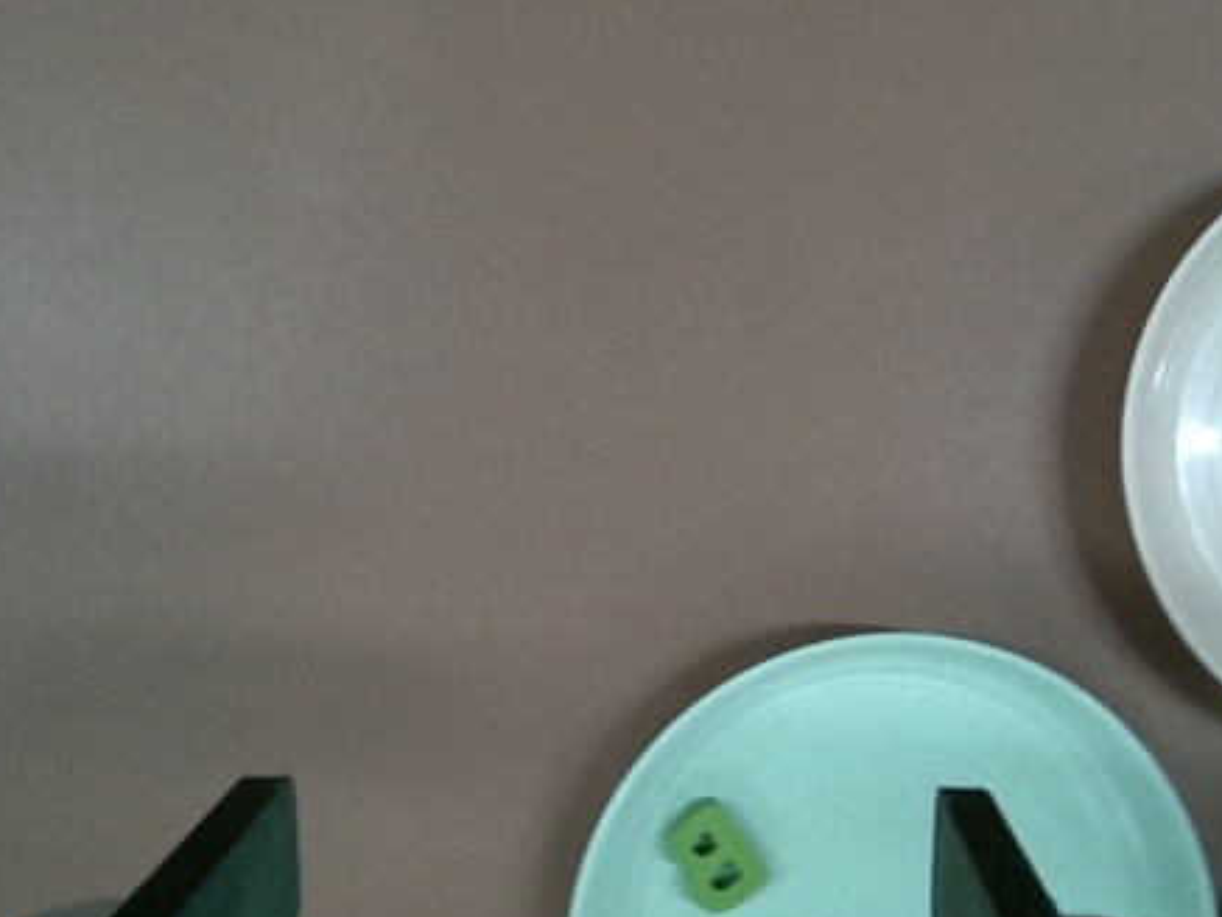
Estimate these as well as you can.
To reach the horizontal middle of the picture, the green plate at (829, 745) must slide left.
To get the green plate at (829, 745) to the position of the small green letter at (711, 848), move it in camera terms 0.038 meters left, 0.031 meters down and 0.006 meters back.
